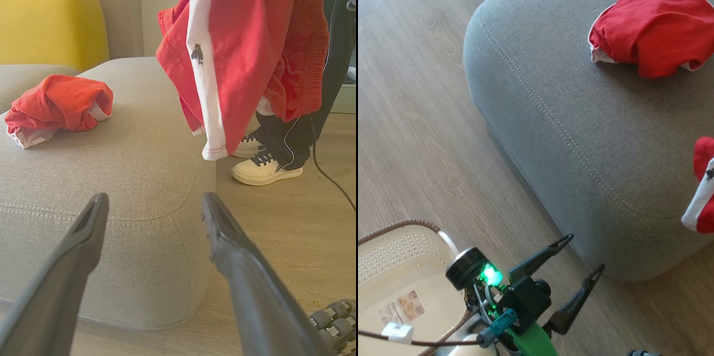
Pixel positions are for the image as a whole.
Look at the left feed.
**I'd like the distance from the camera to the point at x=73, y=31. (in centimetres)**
It's 100.1 cm away.

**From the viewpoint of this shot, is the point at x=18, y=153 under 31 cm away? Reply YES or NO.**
NO.

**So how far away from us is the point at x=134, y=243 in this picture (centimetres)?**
Approximately 31.3 cm.

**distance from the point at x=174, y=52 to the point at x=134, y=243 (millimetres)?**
About 227 mm.

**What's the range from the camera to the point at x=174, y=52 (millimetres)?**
Somewhere near 210 mm.

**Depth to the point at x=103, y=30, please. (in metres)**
Maybe 1.146 m.

